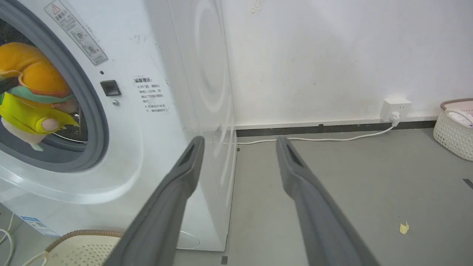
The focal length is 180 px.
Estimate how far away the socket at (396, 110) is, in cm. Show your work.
True size ≈ 12.5 cm
Endpoints: (381, 110), (409, 110)
Apparent size = 409 - 381 = 28 px
Distance = focal length * true size / apparent size = 180 * 12.5 / 28 = 80.4 cm
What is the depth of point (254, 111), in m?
0.810
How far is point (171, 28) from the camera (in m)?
0.232
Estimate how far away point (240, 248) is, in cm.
52.4
